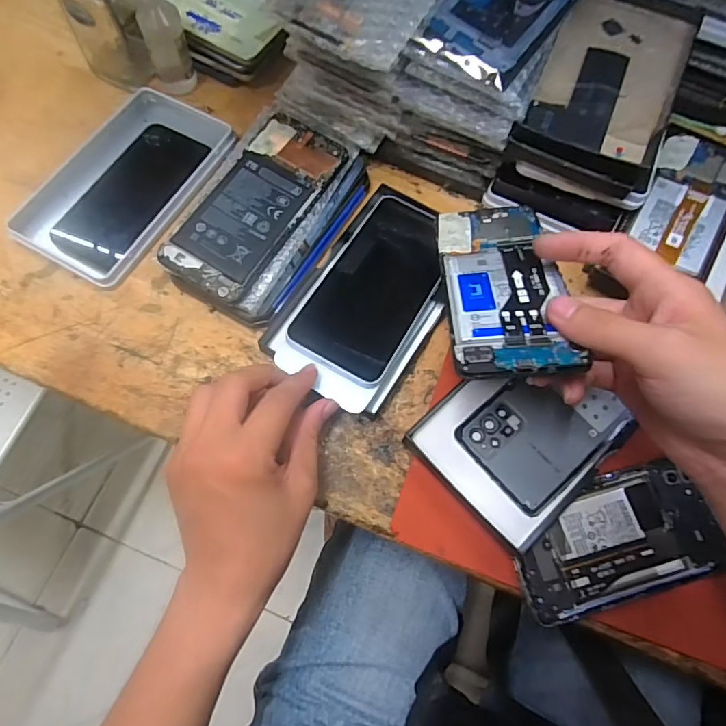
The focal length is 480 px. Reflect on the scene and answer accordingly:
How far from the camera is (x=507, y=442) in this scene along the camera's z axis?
33.7 cm

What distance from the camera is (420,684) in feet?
1.248

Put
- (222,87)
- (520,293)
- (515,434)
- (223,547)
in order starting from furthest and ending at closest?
1. (222,87)
2. (515,434)
3. (520,293)
4. (223,547)

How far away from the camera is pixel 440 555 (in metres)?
0.316

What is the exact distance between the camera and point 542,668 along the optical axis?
1.342ft

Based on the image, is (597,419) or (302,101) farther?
(302,101)

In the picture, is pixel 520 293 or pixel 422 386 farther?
pixel 422 386

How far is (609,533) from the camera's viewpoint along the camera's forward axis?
319 mm

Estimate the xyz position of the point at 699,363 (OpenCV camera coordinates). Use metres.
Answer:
(0.156, 0.000, 0.228)

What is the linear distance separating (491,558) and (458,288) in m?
0.177

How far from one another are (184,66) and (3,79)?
0.554 feet

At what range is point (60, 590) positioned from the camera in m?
0.925

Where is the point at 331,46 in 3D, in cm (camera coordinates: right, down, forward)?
(-2.0, -20.0, 30.5)

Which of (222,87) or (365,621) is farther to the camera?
(222,87)

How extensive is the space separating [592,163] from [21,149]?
18.44 inches

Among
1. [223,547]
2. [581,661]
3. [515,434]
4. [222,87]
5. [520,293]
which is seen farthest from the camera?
[222,87]

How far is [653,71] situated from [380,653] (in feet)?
1.622

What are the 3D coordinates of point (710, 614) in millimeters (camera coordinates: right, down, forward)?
(222, 160, 314)

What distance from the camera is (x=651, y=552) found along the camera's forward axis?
1.033 ft

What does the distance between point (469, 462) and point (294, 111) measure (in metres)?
0.314

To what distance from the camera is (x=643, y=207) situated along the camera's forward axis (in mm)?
389

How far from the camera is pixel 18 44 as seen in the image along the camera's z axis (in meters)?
0.447

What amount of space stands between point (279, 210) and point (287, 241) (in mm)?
25
